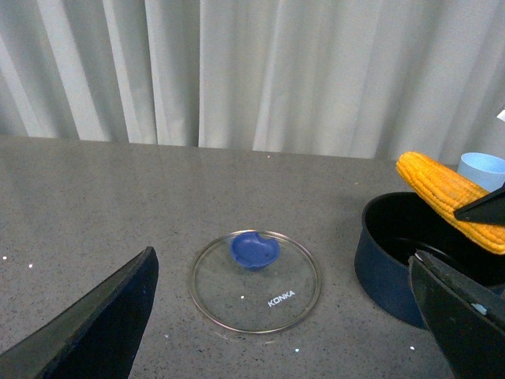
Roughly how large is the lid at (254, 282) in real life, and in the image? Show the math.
True size ≈ 16.7 cm
Edge pixels: (191, 282), (321, 282)
Size in pixels = 321 - 191 = 130 px
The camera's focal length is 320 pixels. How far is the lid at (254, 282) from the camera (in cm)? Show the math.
Distance from the camera = focal length × true size / size in pixels = 320 × 16.7 / 130 = 41.1 cm
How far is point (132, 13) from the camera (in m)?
0.591
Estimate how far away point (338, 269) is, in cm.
42.7
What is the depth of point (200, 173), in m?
0.651
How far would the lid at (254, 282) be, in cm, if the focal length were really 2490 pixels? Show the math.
Distance from the camera = focal length × true size / size in pixels = 2490 × 16.7 / 130 = 319.9 cm
